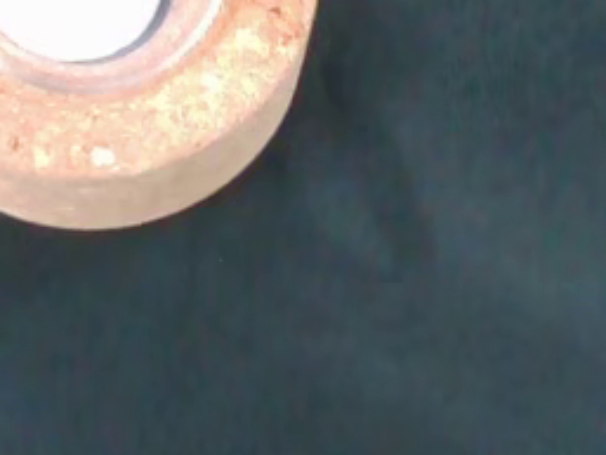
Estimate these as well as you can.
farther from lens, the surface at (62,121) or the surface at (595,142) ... the surface at (595,142)
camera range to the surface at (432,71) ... 270 millimetres
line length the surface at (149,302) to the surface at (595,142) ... 86 millimetres
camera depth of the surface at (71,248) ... 251 millimetres
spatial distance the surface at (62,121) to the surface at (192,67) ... 23 millimetres
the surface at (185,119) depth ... 233 millimetres
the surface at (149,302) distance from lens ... 250 millimetres
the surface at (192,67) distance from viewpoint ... 235 millimetres
